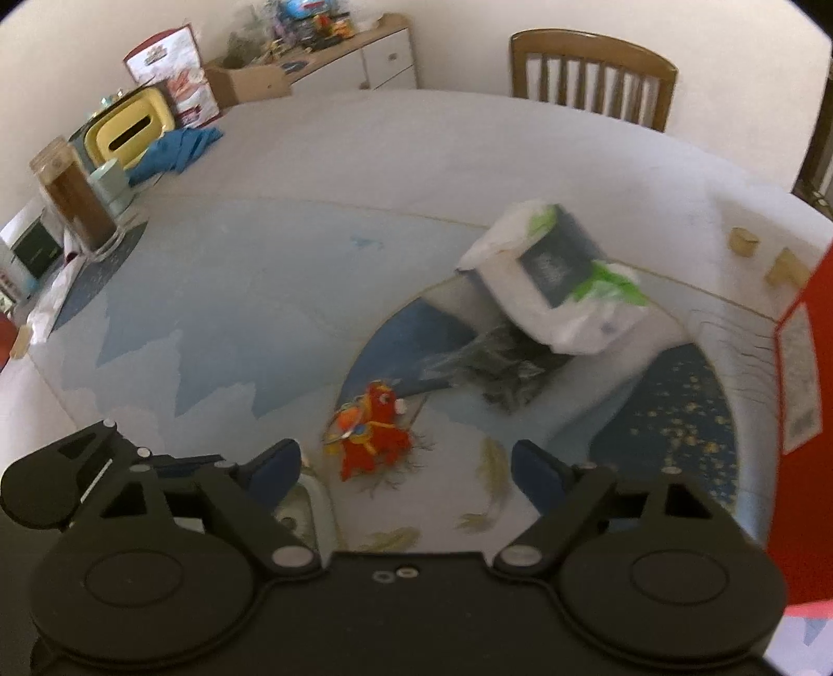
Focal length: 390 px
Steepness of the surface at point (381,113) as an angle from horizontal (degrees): 0°
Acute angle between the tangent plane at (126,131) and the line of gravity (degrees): 1°
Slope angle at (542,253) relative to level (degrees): 43°
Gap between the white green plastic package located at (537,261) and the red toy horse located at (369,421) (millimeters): 70 millimetres
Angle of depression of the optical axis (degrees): 54°
